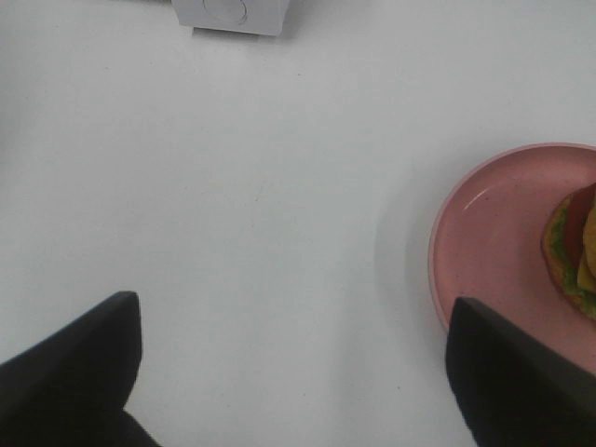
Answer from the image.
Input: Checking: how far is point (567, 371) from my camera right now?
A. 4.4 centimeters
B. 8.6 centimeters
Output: B
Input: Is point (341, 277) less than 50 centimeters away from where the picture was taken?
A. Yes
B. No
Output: A
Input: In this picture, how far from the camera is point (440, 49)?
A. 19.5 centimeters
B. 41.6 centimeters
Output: B
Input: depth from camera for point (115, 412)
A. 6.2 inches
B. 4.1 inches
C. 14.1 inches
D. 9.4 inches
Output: B
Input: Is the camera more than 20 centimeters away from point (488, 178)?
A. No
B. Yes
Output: B
